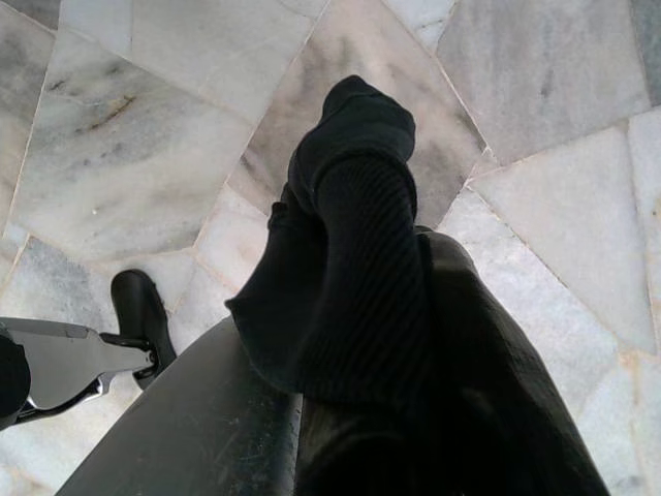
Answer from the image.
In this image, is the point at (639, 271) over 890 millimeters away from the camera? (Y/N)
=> N.
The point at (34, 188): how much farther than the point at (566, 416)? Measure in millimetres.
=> Approx. 576 millimeters.
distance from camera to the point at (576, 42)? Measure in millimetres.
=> Approx. 629 millimeters.
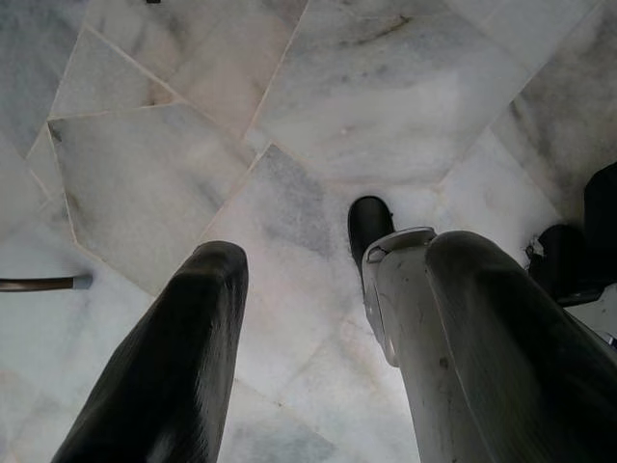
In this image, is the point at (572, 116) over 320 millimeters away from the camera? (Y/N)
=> Y.
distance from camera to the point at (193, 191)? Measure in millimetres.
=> Approx. 659 millimeters.
